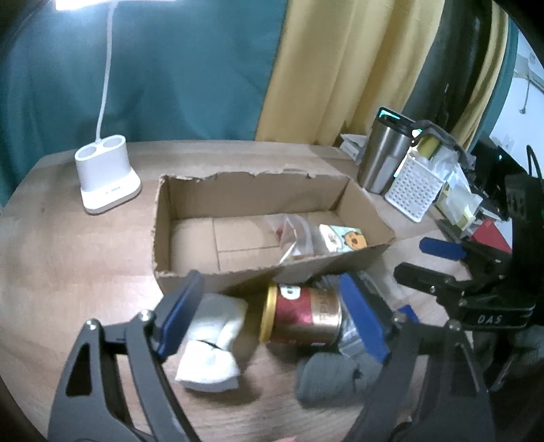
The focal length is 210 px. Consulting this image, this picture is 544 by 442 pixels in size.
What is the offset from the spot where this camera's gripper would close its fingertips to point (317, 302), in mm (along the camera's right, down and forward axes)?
(36, 31, 25)

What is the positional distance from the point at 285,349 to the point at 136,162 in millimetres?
391

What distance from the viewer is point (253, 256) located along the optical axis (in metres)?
0.24

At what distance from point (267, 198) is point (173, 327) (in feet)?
0.70

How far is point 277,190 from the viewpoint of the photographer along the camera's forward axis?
0.27 metres

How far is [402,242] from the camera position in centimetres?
31.4

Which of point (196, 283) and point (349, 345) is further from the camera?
point (349, 345)

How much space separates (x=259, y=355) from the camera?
0.16 meters

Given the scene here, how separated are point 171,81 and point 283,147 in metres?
0.30

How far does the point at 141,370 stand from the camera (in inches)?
1.69

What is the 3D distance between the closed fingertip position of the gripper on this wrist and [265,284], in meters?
0.06

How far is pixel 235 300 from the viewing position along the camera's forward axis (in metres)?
0.17

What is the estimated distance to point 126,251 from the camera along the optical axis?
200 millimetres

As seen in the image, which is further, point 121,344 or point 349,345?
point 349,345

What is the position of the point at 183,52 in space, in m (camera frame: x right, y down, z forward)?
(-0.167, -0.315, 0.267)

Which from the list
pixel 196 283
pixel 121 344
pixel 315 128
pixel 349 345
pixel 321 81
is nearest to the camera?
pixel 121 344

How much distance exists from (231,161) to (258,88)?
175 mm

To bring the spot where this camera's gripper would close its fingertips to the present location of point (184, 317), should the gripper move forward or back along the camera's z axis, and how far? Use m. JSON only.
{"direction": "back", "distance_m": 0.050}

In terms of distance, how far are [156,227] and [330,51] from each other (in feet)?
1.50

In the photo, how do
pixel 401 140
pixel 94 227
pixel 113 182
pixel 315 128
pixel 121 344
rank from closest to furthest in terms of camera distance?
pixel 121 344 < pixel 94 227 < pixel 113 182 < pixel 401 140 < pixel 315 128

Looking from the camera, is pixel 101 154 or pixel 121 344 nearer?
pixel 121 344

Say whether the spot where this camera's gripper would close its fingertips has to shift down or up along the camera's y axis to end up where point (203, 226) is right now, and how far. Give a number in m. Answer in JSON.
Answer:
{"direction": "up", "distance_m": 0.028}

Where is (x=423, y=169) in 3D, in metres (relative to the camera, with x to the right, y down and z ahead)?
(0.290, -0.098, 0.314)

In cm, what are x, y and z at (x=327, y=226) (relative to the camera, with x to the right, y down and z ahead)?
(7.1, 0.7, 26.0)

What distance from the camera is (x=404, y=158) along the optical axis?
348mm

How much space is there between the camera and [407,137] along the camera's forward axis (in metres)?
0.31

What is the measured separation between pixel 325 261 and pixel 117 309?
0.690ft
